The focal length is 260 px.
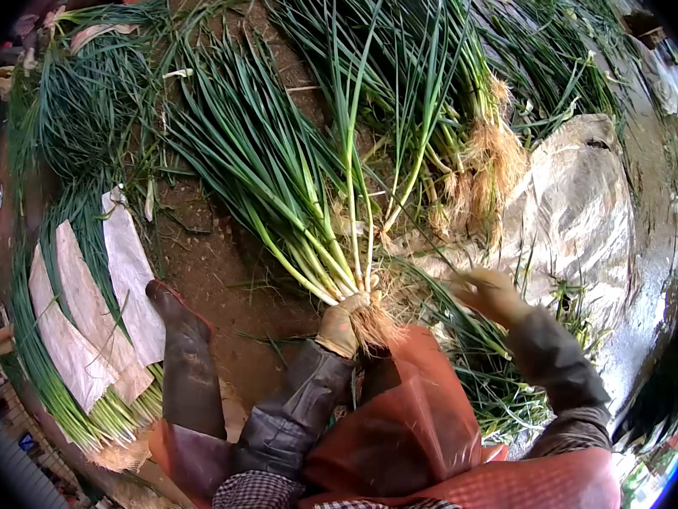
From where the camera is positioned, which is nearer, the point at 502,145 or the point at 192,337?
the point at 502,145

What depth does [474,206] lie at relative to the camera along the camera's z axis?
0.51 metres

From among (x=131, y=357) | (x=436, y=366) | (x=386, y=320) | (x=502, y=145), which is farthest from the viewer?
(x=131, y=357)

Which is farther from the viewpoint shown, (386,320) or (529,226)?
(529,226)

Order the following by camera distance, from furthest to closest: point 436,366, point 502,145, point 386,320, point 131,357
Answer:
1. point 131,357
2. point 502,145
3. point 386,320
4. point 436,366

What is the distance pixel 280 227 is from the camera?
0.47 meters

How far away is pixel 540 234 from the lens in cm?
51.3

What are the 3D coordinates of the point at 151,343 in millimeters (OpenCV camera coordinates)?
(-530, 251, 568)

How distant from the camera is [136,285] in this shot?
1.844ft

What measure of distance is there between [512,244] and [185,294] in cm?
82.6

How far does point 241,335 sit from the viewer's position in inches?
24.16

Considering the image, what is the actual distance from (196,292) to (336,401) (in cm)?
45.5

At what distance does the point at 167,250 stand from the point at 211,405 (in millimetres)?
415

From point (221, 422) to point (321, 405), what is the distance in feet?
0.77

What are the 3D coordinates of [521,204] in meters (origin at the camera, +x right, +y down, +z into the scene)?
(0.447, -0.124, 0.516)

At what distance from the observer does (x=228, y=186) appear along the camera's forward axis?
1.709 ft

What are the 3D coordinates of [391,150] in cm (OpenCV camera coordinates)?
(11.2, -22.3, 52.0)

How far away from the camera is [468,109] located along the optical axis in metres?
0.45

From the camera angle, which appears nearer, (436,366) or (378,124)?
(436,366)

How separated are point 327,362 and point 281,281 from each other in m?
0.27

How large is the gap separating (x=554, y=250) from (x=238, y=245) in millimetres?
809

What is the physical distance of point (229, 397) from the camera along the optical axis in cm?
62.6

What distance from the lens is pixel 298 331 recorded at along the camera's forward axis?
60.9 centimetres
